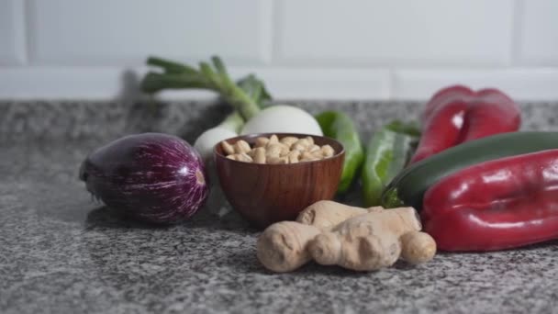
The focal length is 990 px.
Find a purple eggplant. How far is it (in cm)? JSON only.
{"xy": [148, 177], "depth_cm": 85.9}
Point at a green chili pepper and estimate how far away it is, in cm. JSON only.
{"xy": [386, 158], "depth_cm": 103.5}
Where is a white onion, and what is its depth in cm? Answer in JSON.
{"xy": [282, 121], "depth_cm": 101.5}
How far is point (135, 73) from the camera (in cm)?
122.4
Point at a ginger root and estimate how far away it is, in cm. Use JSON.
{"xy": [345, 238], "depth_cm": 78.8}
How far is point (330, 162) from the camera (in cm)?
86.6
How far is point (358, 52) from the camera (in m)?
1.236
